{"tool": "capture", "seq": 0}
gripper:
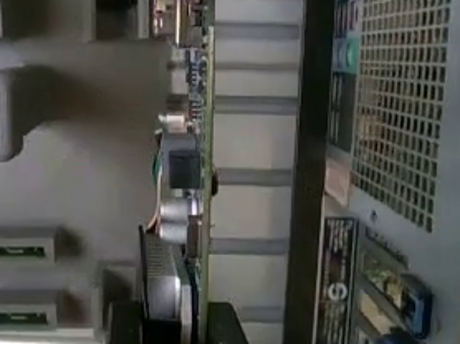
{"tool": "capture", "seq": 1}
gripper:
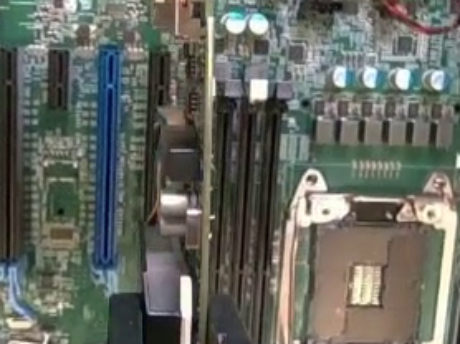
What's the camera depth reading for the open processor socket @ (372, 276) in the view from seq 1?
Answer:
0.301 m
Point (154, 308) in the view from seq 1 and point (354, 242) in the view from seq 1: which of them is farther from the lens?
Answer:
Point (354, 242) in the view from seq 1
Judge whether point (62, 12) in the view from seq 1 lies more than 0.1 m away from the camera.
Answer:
Yep
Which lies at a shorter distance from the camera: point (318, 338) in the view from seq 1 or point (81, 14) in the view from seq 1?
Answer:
Point (81, 14) in the view from seq 1
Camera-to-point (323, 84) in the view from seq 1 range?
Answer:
0.282 m
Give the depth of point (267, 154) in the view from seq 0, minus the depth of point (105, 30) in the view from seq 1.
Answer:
0.101 m
